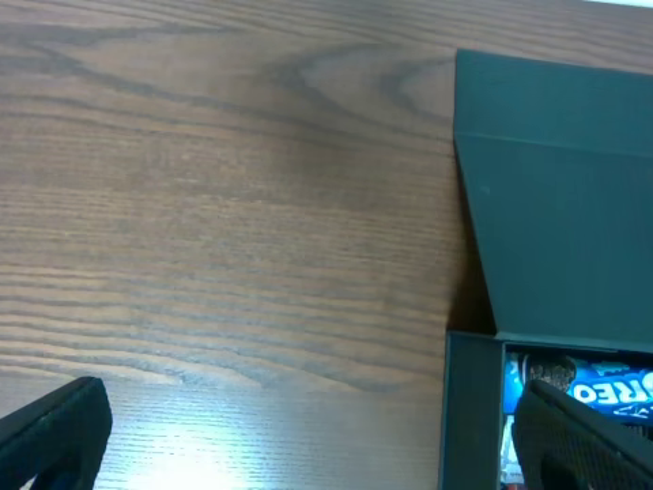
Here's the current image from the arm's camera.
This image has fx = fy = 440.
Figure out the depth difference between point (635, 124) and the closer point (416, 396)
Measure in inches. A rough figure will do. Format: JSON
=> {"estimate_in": 2}
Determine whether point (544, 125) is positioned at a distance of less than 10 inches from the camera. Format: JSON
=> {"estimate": false}
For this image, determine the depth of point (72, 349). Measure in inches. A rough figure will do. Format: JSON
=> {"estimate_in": 12}
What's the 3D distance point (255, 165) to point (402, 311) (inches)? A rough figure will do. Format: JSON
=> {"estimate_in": 6}
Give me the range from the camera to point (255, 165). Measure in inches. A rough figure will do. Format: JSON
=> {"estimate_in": 14}
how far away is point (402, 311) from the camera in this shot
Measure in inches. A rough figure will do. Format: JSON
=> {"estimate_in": 14}
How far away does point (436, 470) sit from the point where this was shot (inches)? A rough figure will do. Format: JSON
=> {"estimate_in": 13}
